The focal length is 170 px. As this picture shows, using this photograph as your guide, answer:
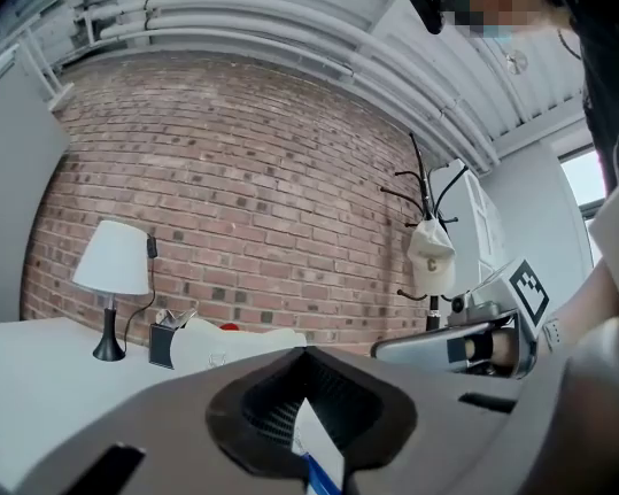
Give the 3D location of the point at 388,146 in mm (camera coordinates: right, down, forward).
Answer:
(559, -720, 1097)

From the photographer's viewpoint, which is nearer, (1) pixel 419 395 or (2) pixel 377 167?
(1) pixel 419 395

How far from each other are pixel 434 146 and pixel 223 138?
192.4 cm

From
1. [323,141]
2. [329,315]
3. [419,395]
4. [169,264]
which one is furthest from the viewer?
[323,141]

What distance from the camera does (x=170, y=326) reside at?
0.37 m

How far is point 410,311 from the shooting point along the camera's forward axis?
33.29 inches

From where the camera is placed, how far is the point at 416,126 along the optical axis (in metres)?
1.32

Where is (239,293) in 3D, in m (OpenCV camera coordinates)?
(-0.245, 0.159, 0.564)

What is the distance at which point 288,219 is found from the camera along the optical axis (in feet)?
2.27

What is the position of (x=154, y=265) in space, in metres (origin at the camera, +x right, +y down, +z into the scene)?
(-0.536, 0.053, 0.473)

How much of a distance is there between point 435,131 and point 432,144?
19.1cm

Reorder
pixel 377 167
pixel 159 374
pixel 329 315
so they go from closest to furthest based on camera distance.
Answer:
pixel 159 374
pixel 329 315
pixel 377 167

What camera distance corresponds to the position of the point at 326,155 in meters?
0.85

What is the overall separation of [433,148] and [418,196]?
0.91 meters

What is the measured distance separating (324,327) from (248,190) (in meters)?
0.63

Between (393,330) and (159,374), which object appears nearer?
(159,374)

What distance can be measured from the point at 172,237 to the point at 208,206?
6.79 inches

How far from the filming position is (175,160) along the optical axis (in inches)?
22.33

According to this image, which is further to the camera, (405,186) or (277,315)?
(405,186)

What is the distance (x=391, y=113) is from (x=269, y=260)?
1.62m

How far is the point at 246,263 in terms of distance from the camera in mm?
596

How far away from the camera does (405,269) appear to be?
2.916 feet

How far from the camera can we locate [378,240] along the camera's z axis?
2.788 ft
